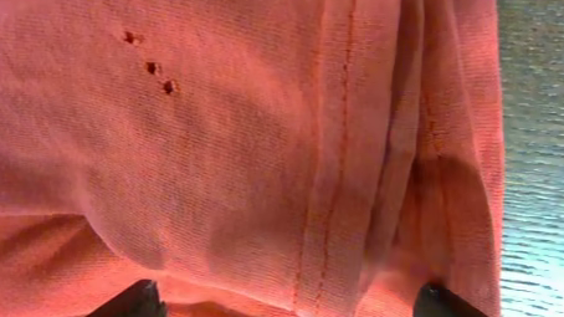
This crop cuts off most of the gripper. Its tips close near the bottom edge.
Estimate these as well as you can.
Q: What planar move lines the claw up with the orange-red fabric at (x=198, y=103), no forward motion? [inches] Reply in plain English.
A: Needs 0.8 in to the left and 1.6 in up to point at the orange-red fabric at (x=198, y=103).
Q: What is the remaining forward travel for the fingers to reach the orange-red fabric at (x=198, y=103)? [inches] Tell me briefly.
A: Estimated 0.8 in.
